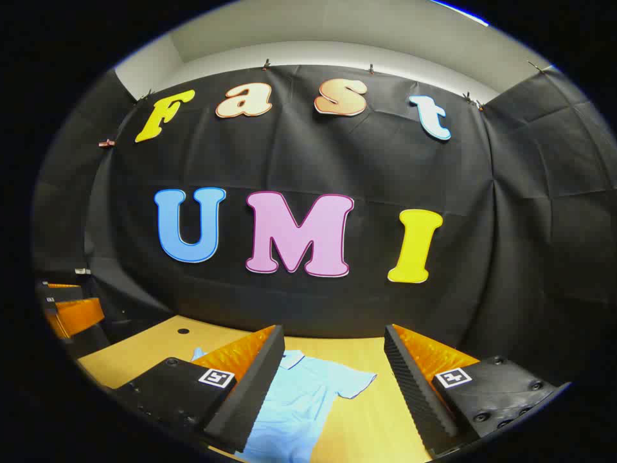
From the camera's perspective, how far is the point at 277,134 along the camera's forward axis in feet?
2.272

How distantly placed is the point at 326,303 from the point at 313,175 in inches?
20.22

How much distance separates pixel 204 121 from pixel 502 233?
4.493 ft

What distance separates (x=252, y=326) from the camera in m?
0.743

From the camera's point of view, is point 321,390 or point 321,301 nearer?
point 321,390

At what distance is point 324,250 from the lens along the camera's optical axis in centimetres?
68.3

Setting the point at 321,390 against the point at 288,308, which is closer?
the point at 321,390

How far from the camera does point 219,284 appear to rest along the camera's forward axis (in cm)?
70.5

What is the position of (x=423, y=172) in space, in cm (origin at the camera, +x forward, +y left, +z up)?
(68.0, -44.1, 26.9)

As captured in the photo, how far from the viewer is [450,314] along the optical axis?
0.648 metres

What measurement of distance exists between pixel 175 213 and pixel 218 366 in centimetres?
77.5

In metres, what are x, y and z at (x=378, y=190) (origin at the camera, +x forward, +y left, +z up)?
(0.684, -0.243, 0.168)

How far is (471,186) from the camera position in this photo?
0.658 meters

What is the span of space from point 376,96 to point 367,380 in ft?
4.071

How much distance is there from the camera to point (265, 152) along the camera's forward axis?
696 millimetres

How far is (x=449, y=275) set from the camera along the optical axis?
2.175ft
